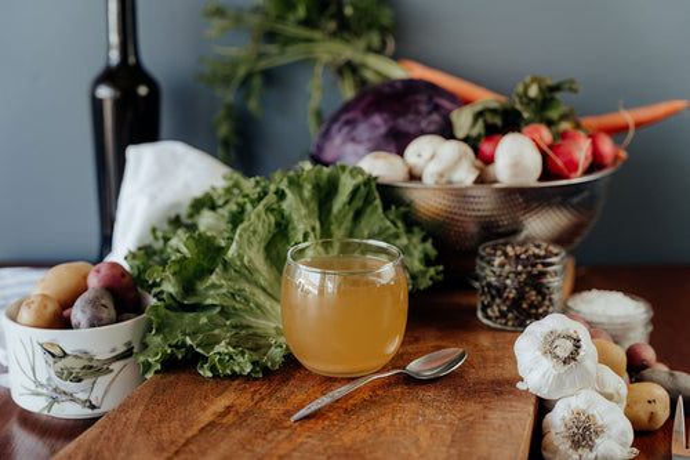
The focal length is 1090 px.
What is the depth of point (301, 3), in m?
1.210
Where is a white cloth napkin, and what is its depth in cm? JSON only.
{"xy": [159, 189], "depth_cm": 107.6}
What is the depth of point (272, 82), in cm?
128.7
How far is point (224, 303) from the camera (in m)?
0.866
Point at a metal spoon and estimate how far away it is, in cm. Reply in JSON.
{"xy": [413, 369], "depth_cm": 82.0}
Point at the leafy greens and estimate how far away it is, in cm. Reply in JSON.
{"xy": [251, 259], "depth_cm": 87.5}
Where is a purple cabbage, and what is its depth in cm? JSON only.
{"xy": [384, 120], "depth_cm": 106.2}
